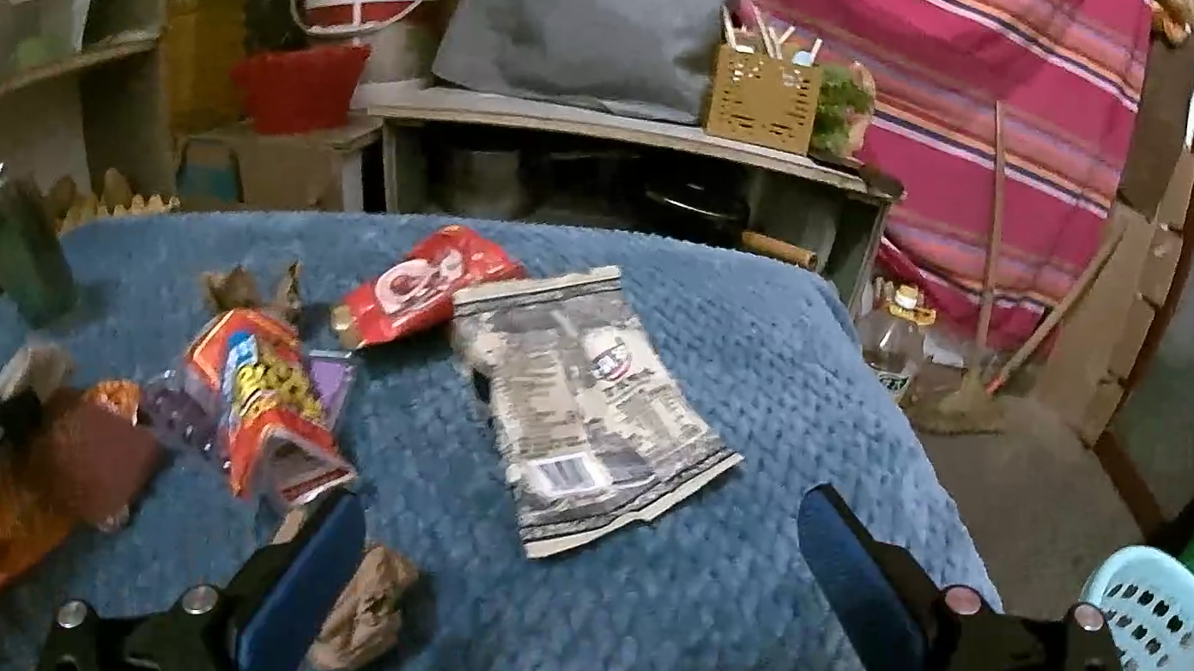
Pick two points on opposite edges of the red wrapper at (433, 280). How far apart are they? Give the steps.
Real span ≈ 9.8 cm
Edges: (342, 336), (496, 243)
Apparent span = sqrt((496 - 342)^2 + (336 - 243)^2) = 180 px
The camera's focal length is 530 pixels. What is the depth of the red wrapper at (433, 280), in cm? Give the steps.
Distance = focal length * real span / apparent span = 530 * 9.8 / 180 = 28.9 cm
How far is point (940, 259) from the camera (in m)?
1.067
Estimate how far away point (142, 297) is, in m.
0.282
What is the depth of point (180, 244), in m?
0.335
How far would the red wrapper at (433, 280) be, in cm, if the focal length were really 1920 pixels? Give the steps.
Distance = focal length * real span / apparent span = 1920 * 9.8 / 180 = 104.5 cm
